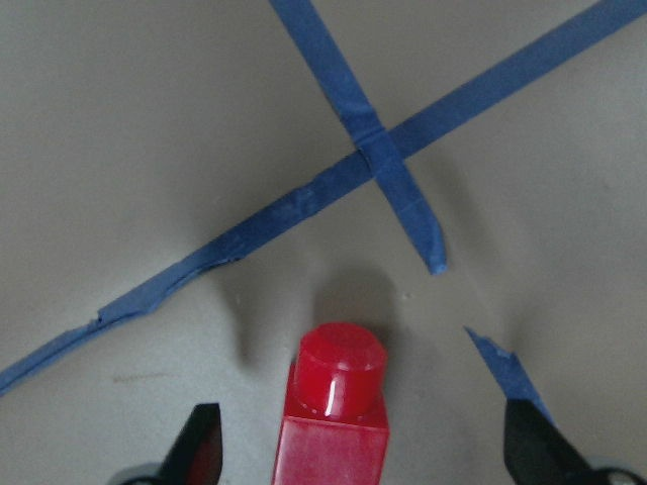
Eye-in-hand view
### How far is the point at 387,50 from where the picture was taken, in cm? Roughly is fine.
14 cm

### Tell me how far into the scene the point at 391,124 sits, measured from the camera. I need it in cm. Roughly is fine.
14 cm

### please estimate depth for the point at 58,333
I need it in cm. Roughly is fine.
16 cm

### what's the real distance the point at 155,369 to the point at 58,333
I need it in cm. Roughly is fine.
3 cm

